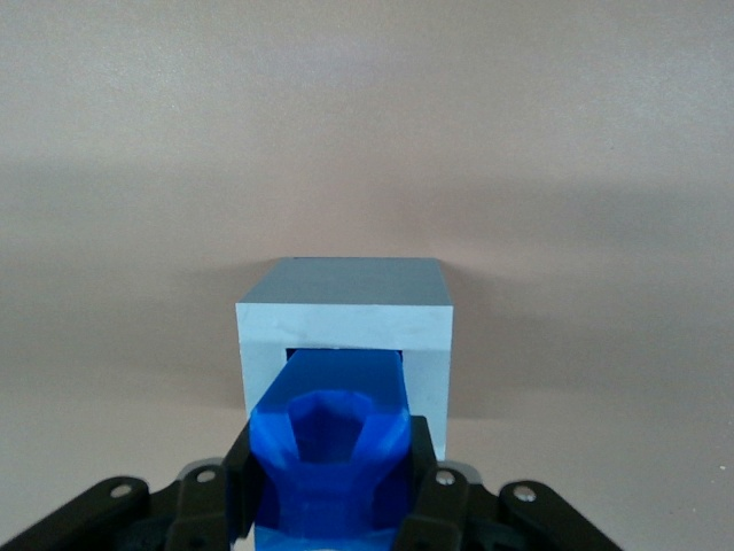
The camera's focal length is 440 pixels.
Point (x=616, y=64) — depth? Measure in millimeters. 219 mm
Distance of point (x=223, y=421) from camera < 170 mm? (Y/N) N
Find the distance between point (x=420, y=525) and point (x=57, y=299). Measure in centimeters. 27.3 cm
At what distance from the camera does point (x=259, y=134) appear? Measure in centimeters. 23.4 cm
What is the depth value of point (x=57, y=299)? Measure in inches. 10.4 in
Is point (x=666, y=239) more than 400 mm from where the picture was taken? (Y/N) N
